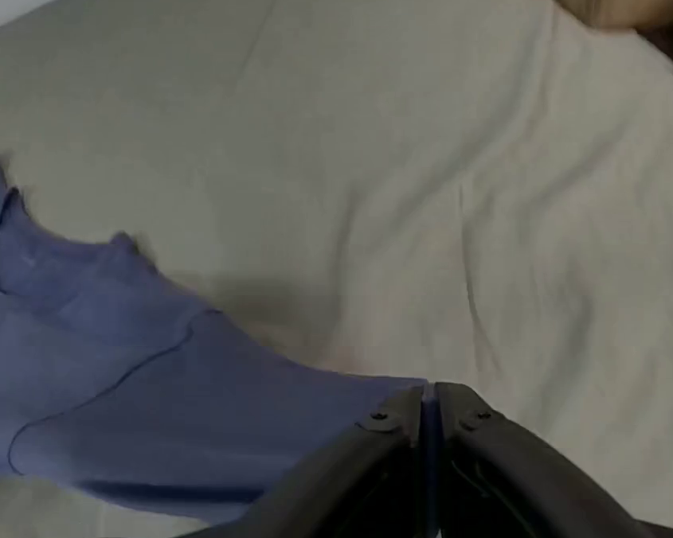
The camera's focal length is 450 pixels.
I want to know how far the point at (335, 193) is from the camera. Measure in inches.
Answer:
It's 12.6 inches away.
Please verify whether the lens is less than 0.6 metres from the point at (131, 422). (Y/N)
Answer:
Y
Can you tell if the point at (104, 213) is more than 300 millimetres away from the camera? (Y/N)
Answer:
Y
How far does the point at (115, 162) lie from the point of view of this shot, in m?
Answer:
Estimated at 0.394 metres.
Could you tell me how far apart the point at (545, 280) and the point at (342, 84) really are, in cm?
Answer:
25.6 centimetres
